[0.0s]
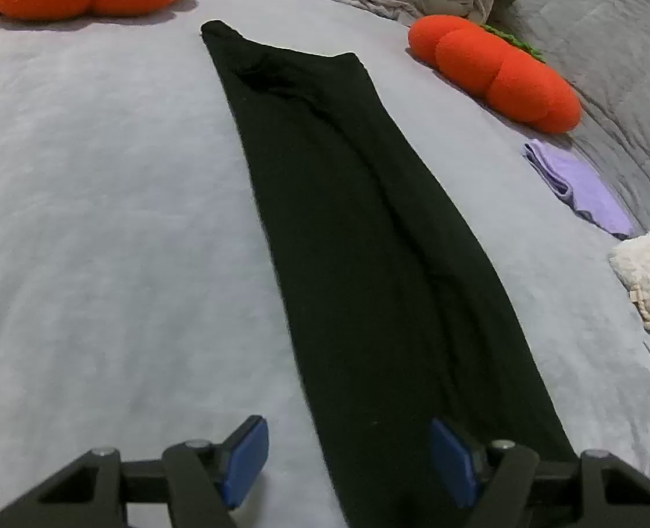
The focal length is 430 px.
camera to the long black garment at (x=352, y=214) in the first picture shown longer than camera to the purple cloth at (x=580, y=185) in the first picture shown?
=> no
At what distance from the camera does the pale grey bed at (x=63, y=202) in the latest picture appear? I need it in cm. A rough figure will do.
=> 23 cm
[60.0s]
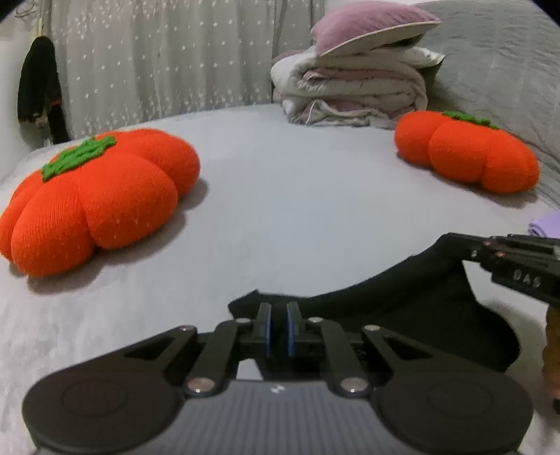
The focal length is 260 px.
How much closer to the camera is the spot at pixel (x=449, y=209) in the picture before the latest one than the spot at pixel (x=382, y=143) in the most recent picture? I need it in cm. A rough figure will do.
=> 24 cm
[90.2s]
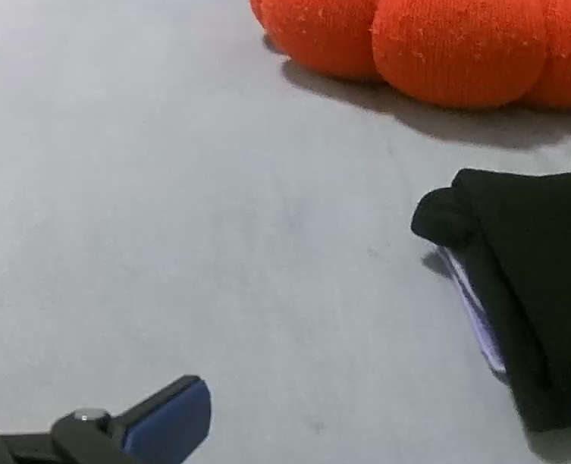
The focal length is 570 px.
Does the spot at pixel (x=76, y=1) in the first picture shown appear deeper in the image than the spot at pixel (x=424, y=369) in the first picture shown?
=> yes
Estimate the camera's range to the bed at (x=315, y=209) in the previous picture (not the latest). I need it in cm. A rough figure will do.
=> 35 cm
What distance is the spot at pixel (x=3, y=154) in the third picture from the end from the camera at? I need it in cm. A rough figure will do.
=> 24 cm
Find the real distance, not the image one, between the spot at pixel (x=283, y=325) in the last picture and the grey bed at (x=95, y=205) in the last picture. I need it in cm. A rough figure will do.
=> 15 cm
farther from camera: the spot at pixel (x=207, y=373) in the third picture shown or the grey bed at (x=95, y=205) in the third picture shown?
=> the grey bed at (x=95, y=205) in the third picture shown
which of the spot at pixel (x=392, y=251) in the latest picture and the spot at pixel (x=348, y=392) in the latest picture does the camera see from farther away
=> the spot at pixel (x=392, y=251) in the latest picture
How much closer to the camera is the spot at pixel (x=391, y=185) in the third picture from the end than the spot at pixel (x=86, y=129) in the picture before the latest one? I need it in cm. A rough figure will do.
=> 124 cm
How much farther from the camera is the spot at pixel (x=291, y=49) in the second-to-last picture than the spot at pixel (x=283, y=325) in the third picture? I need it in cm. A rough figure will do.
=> 151 cm
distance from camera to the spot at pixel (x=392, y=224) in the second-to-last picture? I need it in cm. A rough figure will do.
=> 33 cm
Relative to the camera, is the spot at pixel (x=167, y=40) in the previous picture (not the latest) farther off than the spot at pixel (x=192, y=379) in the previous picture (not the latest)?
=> yes
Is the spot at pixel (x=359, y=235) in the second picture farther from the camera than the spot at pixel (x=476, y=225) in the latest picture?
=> yes
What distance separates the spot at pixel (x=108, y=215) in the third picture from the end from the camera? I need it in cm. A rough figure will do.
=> 24 cm
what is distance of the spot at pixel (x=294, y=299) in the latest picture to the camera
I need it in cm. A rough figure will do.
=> 28 cm
